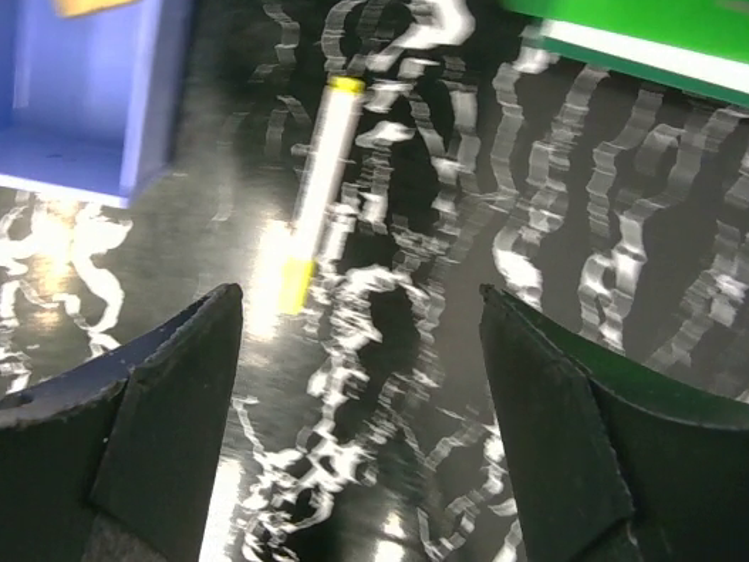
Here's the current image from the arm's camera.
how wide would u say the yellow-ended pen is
0.7 inches.

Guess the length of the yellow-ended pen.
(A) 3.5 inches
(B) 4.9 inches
B

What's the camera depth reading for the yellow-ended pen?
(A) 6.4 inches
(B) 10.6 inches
B

